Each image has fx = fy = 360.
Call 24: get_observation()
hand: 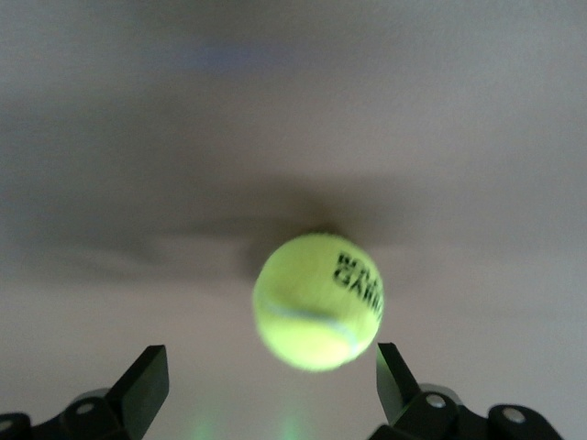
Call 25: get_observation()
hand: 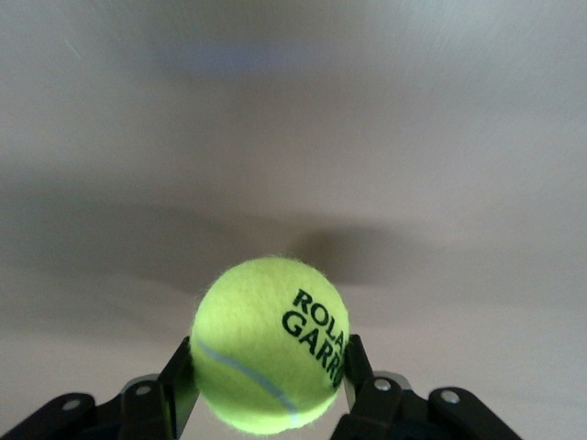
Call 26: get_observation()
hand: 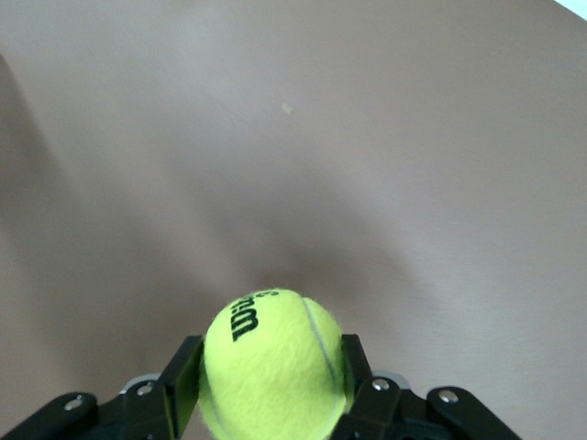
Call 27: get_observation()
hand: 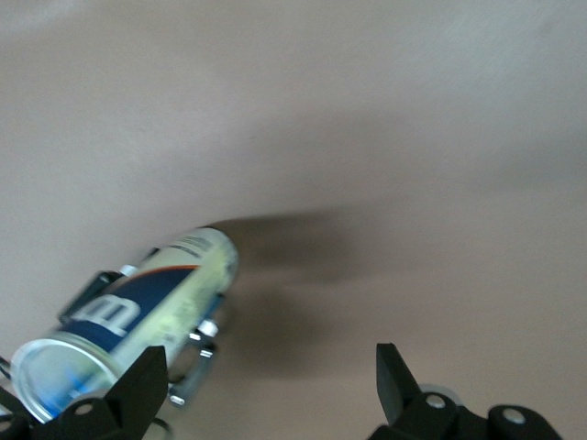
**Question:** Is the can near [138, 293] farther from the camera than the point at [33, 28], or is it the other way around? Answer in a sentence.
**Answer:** Between the point at [33, 28] and the can near [138, 293], the one that lies farther from the camera is the point at [33, 28].

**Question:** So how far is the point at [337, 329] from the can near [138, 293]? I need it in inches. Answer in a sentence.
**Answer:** From the point at [337, 329] to the can near [138, 293] it is 9 in.

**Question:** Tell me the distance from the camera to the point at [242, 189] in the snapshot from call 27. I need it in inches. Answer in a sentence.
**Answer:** The picture puts the point at [242, 189] in the snapshot from call 27 at a depth of 15 in.

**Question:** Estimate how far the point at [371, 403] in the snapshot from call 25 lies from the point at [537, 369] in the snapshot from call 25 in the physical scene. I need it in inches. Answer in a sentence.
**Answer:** The 3D distance between the point at [537, 369] in the snapshot from call 25 and the point at [371, 403] in the snapshot from call 25 comes to 7 in.

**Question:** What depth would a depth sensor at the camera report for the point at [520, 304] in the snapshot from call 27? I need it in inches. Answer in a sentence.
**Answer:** Along the camera's viewing axis, the point at [520, 304] in the snapshot from call 27 is 13 in out.

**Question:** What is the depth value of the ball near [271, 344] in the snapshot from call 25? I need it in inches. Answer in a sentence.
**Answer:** Seen from the camera, the ball near [271, 344] in the snapshot from call 25 lies at a depth of 5 in.

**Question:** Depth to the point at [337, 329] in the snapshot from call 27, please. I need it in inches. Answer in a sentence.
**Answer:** The distance between the camera and the point at [337, 329] in the snapshot from call 27 comes out to 16 in.

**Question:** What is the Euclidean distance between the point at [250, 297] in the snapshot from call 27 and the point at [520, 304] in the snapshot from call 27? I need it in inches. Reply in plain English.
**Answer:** Straight-line distance, the point at [250, 297] in the snapshot from call 27 to the point at [520, 304] in the snapshot from call 27: 11 in.

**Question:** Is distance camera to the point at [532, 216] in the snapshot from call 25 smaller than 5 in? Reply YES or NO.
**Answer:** NO

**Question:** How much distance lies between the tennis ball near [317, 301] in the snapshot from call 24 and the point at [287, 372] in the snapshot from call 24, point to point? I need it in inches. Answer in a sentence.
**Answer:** Taking depth into account, the tennis ball near [317, 301] in the snapshot from call 24 and the point at [287, 372] in the snapshot from call 24 are 6 in apart.

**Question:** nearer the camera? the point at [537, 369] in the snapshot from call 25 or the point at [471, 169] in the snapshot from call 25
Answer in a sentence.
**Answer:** Of the point at [537, 369] in the snapshot from call 25 and the point at [471, 169] in the snapshot from call 25, the shallower in depth is the point at [471, 169] in the snapshot from call 25.

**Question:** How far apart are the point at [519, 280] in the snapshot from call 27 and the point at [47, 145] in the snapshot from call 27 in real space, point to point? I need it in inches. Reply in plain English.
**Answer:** Straight-line distance, the point at [519, 280] in the snapshot from call 27 to the point at [47, 145] in the snapshot from call 27: 21 in.

